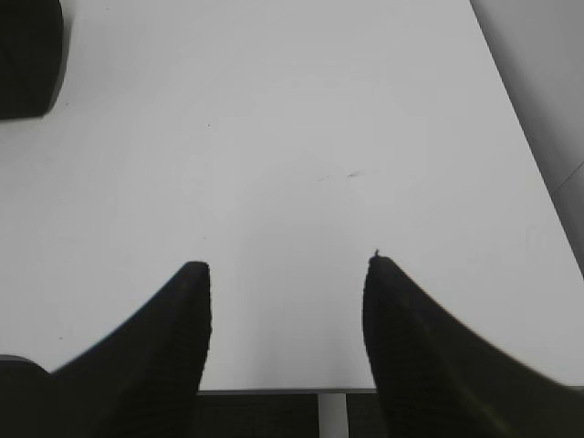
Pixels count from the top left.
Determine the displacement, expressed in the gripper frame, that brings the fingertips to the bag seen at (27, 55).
Left: 0.166m, then up: 0.039m, then forward: 0.211m
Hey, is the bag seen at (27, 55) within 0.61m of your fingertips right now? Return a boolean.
True
